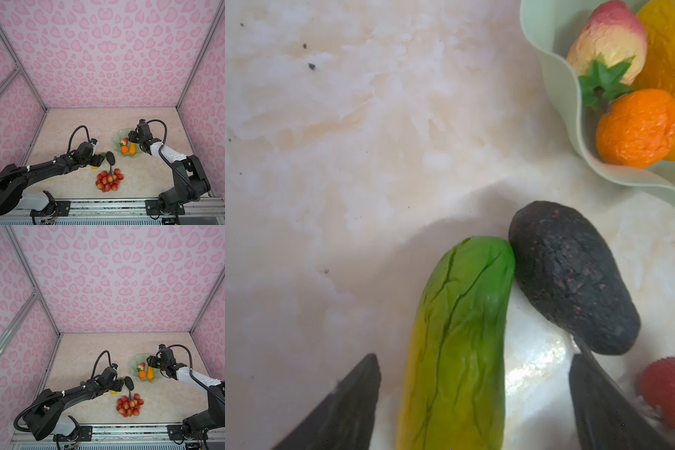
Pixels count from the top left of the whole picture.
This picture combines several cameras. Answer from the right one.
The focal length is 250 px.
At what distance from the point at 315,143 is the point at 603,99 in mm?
187

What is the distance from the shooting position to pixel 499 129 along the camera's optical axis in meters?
0.178

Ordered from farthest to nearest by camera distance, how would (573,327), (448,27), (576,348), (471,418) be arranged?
1. (448,27)
2. (576,348)
3. (573,327)
4. (471,418)

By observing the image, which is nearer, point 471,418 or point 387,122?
point 471,418

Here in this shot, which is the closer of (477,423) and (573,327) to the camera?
(477,423)

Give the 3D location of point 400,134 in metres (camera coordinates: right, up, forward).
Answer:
(-0.031, 0.055, 0.166)

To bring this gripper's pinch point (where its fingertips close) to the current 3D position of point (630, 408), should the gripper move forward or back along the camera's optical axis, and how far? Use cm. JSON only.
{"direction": "back", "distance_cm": 3.1}

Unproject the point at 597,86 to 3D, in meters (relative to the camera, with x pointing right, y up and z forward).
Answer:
(0.098, 0.086, 0.159)

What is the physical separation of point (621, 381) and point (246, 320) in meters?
0.225

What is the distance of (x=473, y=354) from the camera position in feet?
0.353

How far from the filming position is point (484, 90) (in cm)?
18.2

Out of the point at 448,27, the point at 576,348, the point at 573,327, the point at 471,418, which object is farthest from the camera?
the point at 448,27

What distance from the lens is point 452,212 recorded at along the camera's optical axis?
162 millimetres

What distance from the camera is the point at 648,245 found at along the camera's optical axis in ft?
0.597

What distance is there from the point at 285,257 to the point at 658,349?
24.8cm

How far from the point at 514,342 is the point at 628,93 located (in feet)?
0.563

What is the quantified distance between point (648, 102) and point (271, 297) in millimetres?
245

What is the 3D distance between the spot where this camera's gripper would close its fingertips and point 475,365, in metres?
0.015

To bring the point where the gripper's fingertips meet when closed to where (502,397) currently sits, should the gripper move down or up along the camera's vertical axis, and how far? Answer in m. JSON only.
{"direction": "down", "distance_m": 0.023}

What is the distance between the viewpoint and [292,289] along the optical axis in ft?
0.464

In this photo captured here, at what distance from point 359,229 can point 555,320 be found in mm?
120

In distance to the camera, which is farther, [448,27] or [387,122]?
[448,27]

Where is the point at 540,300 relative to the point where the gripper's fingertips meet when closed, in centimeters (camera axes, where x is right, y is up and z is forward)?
(4.0, 1.4, 3.4)

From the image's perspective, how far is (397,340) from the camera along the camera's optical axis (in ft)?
0.474

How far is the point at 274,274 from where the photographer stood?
5.57 inches

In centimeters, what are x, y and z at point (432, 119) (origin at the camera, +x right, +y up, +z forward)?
(-1.1, 6.6, 17.1)

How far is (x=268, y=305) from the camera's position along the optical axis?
0.139 metres
